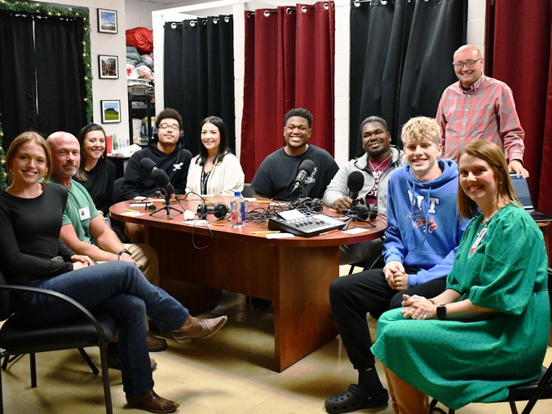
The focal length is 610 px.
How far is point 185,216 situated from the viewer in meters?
3.06

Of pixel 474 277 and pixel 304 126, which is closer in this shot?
pixel 474 277

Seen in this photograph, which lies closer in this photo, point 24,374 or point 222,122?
point 24,374

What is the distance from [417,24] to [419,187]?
2110 mm

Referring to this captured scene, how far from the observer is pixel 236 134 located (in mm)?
5684

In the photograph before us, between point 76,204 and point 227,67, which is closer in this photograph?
point 76,204

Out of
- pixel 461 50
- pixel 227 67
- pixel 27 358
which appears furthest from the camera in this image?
pixel 227 67

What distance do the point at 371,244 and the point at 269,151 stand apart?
7.38 ft

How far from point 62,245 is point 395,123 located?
2.77 m

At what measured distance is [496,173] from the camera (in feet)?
6.39

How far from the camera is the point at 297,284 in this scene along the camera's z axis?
114 inches

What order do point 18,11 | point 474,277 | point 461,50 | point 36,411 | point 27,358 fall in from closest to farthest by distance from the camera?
point 474,277
point 36,411
point 27,358
point 461,50
point 18,11

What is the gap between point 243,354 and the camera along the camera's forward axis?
3065mm

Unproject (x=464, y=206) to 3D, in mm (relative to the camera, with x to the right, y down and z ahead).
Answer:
(658, -1, 2121)

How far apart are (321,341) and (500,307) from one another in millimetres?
1437

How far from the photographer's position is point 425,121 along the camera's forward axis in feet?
8.58

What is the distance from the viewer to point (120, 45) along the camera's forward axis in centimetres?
551

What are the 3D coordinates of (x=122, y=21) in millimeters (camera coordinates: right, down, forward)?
(-1398, -1692, 5505)

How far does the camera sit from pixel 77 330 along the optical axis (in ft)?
7.08

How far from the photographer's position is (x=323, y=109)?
4.97 meters

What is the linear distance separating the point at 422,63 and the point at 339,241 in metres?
2.20

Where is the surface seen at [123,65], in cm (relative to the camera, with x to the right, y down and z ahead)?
(-141, -131, 558)

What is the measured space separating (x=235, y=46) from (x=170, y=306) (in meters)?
3.52
